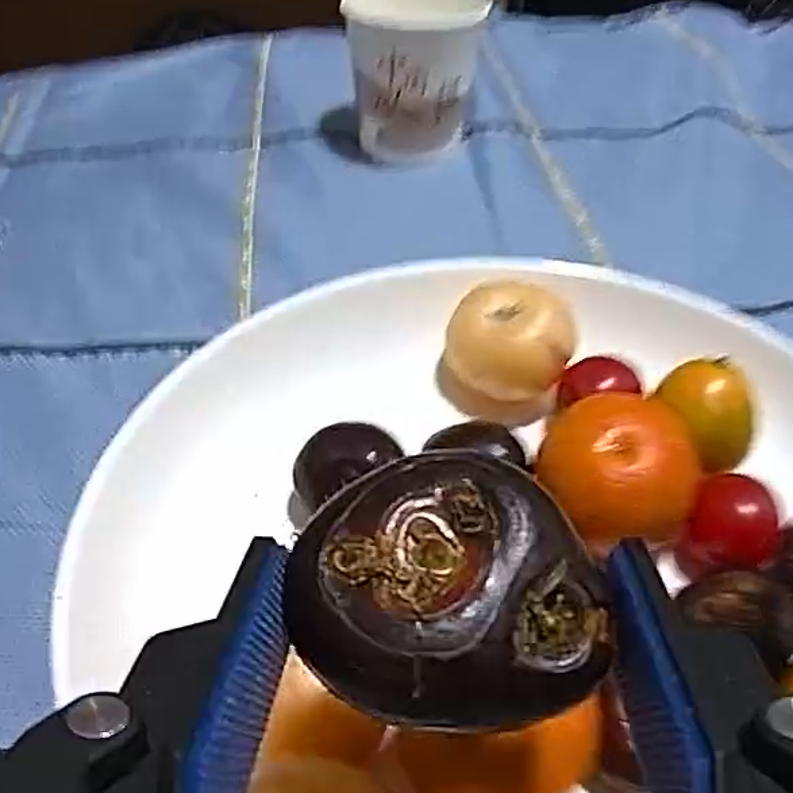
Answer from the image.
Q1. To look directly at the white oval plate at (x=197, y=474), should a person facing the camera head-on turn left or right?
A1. right

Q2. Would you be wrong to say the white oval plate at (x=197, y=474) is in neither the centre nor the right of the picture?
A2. no

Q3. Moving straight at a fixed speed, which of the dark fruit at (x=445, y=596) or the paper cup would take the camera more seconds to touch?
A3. the paper cup

